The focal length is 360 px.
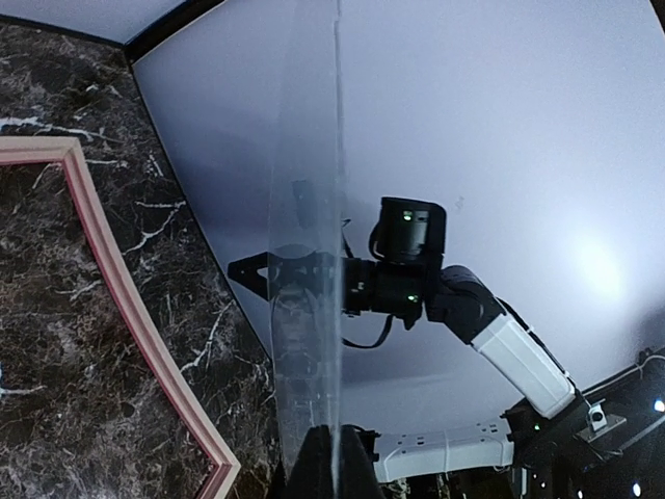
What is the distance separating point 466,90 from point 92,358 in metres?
0.607

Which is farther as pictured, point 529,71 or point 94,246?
point 529,71

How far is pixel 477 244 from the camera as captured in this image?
22.03 inches

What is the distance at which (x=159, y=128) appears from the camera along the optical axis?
22.49 inches

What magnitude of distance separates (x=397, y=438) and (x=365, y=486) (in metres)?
0.459

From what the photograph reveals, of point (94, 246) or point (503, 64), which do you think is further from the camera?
point (503, 64)

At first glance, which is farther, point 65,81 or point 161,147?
point 161,147

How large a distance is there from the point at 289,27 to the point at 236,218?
337mm

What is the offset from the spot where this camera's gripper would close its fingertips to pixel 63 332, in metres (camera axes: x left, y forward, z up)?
(0.237, 0.164, -0.019)

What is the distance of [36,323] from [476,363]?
2.207 ft

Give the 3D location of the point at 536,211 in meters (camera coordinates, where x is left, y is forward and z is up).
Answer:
(-0.361, 0.529, 0.067)

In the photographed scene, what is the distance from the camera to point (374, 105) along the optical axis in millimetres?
524

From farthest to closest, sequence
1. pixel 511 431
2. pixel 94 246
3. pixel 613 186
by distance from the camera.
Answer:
pixel 613 186 > pixel 511 431 > pixel 94 246

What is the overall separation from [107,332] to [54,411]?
0.105 m

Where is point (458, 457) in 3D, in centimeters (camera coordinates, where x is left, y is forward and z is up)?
(-18.1, 39.9, -27.7)

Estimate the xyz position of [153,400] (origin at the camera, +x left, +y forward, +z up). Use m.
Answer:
(0.180, 0.326, -0.158)

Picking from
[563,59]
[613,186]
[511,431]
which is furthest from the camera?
[613,186]

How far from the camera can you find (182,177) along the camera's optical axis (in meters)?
0.588

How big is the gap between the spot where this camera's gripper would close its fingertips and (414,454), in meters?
0.404

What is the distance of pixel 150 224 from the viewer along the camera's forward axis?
43.2 centimetres

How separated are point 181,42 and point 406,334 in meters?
0.667

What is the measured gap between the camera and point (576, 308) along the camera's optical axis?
561mm

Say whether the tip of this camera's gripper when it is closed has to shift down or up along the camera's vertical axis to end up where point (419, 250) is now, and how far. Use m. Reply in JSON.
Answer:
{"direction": "up", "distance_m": 0.055}

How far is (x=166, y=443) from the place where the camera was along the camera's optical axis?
0.315 m

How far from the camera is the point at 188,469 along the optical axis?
12.69 inches

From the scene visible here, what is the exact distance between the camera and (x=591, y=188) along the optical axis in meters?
0.501

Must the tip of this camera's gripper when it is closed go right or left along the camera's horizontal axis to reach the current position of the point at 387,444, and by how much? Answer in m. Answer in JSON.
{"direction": "right", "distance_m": 0.086}
